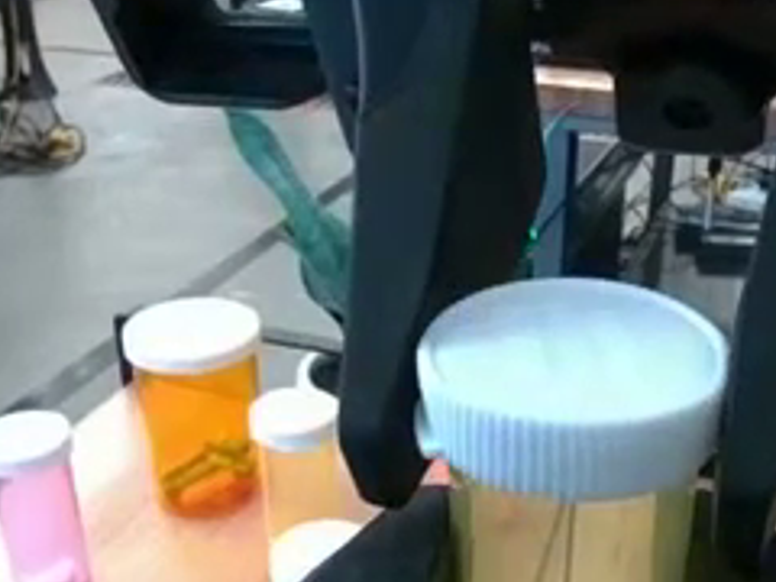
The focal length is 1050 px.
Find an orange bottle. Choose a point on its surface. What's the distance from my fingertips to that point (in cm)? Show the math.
Where the fingertips would meet: at (579, 541), depth ~ 11.0 cm
Orange bottle: at (195, 399), depth ~ 35.6 cm
Ahead = object depth - fingertip depth = 35.6 - 11.0 = 24.6 cm
Right of the fingertips ~ -10.7 cm
Down from the fingertips ~ -0.5 cm
Total distance = sqrt(ahead**2 + right**2 + down**2) = sqrt(24.6**2 + (-10.7)**2 + (-0.5)**2) = 26.8 cm
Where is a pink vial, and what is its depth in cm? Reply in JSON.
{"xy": [37, 512], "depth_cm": 30.7}
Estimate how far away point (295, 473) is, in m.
0.318
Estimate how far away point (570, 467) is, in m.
0.086
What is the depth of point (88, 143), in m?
4.154
